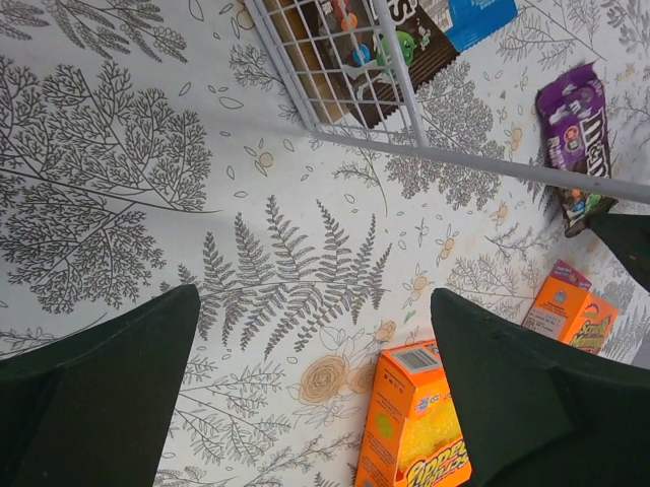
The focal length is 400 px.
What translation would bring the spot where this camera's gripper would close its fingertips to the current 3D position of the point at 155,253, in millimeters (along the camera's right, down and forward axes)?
(-75, -15, 38)

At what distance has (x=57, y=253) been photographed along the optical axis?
0.166 m

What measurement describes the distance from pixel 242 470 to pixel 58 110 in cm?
23.9

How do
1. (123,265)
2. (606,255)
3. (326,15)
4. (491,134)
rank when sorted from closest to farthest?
(326,15)
(123,265)
(491,134)
(606,255)

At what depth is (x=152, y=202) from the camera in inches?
7.04

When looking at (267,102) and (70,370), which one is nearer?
(70,370)

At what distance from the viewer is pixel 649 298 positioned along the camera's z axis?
580 millimetres

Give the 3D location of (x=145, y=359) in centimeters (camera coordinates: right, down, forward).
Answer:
(-4.6, 3.0, 10.6)

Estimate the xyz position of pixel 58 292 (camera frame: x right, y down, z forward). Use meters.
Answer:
(-0.113, 0.020, 0.172)

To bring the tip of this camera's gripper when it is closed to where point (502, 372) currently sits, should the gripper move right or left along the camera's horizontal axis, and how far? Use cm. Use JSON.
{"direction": "right", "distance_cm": 4.4}

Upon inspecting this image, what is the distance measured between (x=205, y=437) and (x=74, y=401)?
0.187m

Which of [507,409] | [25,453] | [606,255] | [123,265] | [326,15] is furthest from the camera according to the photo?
[606,255]

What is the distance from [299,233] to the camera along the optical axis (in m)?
0.225

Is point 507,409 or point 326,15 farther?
point 326,15

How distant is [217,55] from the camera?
0.172 meters

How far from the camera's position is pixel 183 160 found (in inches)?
7.07

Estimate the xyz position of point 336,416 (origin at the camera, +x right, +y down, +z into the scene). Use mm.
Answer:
(15, 127, 298)

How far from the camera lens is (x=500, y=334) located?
0.096 metres

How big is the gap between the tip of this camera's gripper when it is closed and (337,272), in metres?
0.102

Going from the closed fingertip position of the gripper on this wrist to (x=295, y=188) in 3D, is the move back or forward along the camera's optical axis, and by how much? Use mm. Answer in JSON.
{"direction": "forward", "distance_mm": 65}

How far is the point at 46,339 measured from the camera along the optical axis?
0.575ft

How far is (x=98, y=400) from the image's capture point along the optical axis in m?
0.083

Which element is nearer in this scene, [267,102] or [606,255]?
[267,102]

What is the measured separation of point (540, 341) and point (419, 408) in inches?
8.08

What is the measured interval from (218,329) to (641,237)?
35.3 centimetres

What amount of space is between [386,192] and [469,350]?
151 mm

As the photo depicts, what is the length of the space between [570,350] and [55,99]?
184mm
